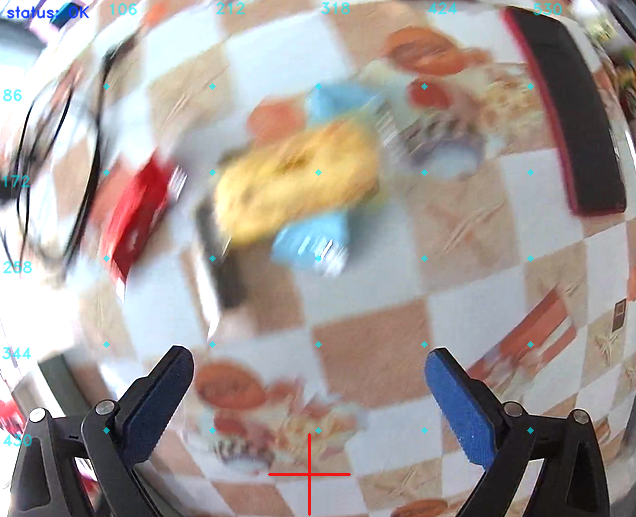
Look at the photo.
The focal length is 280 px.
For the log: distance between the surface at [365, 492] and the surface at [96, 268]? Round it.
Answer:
about 35 centimeters
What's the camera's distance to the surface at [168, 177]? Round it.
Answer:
about 18 centimeters
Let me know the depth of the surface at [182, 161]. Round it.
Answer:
about 18 centimeters
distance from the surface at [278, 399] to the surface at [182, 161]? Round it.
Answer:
about 20 centimeters
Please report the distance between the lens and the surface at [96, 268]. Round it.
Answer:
about 21 centimeters
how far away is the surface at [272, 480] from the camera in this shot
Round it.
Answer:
about 22 centimeters
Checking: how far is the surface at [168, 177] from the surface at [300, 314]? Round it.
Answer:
about 14 centimeters
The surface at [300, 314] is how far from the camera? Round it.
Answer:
about 19 centimeters
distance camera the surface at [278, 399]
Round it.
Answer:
about 20 centimeters
